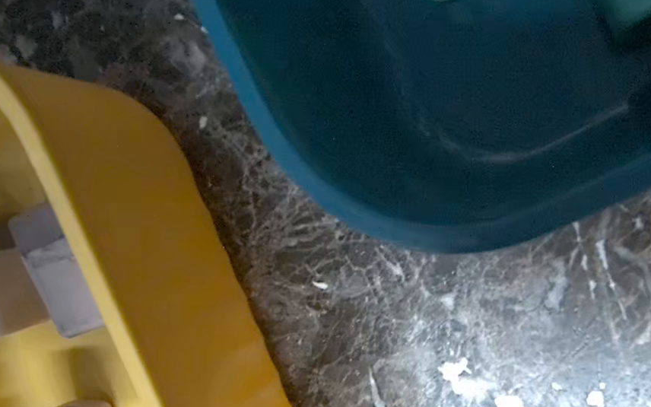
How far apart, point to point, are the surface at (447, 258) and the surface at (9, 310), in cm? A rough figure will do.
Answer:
Approximately 17 cm
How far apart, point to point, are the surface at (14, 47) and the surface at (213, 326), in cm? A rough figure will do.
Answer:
Approximately 14 cm
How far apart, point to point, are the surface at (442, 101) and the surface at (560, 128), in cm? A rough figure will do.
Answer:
Approximately 4 cm
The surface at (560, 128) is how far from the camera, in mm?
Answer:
Approximately 147 mm
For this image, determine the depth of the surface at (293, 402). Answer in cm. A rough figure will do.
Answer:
Approximately 21 cm
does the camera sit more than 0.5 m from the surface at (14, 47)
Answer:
No
